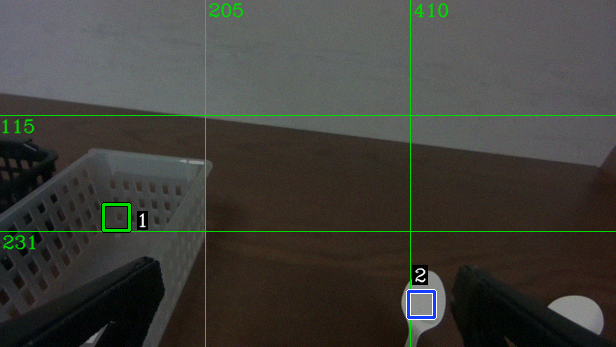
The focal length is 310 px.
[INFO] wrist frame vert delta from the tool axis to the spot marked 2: Down: 15.3 centimetres
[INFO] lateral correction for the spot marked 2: Right
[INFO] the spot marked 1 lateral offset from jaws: Left: 20.5 centimetres
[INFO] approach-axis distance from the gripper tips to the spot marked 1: 21.1 centimetres
